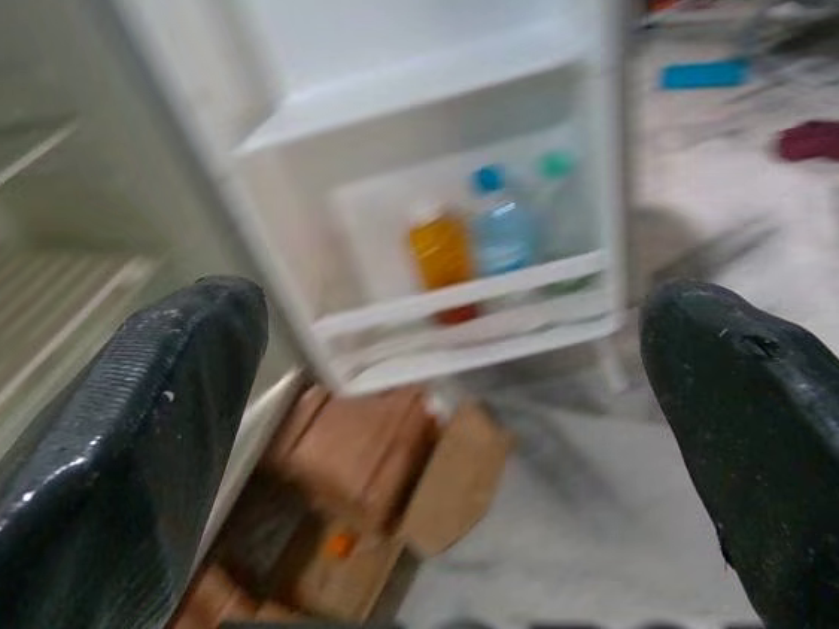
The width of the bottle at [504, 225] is 6 cm.
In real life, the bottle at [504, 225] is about 10 cm long.
